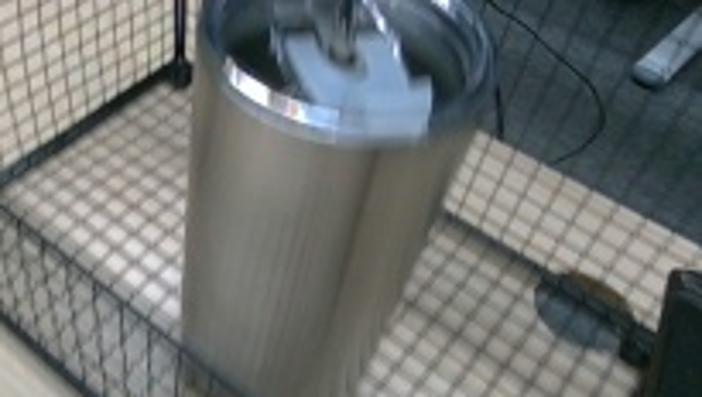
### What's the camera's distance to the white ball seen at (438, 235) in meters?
Can't see any white ball.

### I want to know how far the tumbler seen at (323, 189) is from the camera. (in meters)
Roughly 0.205 m.

### Distance from camera to the basket seen at (1, 87): does it exceed 0.79 m?
No.

